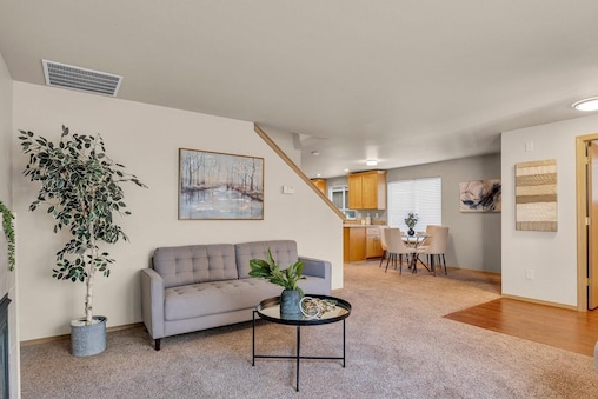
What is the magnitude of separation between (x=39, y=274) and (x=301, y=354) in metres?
2.39

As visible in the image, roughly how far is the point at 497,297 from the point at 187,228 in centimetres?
418

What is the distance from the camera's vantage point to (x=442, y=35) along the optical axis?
7.37ft

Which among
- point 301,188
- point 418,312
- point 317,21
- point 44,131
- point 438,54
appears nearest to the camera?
point 317,21

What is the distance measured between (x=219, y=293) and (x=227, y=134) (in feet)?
6.34

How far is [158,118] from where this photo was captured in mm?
3593

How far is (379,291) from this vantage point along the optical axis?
192 inches

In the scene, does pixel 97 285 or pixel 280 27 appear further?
pixel 97 285

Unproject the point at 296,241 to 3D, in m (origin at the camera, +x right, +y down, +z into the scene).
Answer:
(-0.04, 0.57, 4.51)

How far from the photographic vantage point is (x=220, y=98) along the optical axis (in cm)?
340

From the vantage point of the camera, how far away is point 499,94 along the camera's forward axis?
3.29 m

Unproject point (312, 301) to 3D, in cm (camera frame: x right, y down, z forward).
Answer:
(10, 79, 259)

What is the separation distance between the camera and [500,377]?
2299 mm

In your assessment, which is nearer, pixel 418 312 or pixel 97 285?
pixel 97 285

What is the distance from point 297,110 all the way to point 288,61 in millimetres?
1168

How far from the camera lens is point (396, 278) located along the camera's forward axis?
5870 mm

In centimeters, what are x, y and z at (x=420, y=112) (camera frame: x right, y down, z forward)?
(137, -98, 387)

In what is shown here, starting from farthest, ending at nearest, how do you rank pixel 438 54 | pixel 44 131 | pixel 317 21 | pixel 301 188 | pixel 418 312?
1. pixel 301 188
2. pixel 418 312
3. pixel 44 131
4. pixel 438 54
5. pixel 317 21

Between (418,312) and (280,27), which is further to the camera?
(418,312)

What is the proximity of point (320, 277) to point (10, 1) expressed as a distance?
10.8 ft

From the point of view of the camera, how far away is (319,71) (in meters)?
2.81

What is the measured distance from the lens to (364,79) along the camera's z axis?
2.96 m

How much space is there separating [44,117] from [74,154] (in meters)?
0.59
